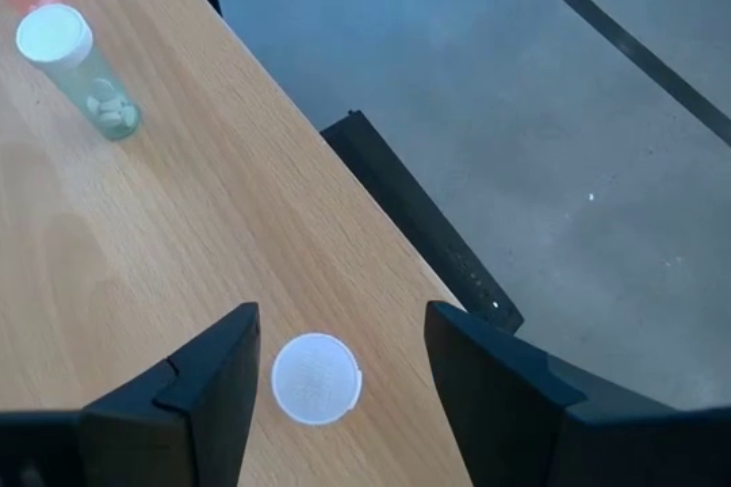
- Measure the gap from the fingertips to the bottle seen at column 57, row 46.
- 14.9 cm.
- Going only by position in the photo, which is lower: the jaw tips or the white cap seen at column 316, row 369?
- The white cap seen at column 316, row 369.
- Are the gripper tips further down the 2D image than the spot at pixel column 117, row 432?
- No.
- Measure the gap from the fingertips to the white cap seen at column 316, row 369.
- 2.9 cm.
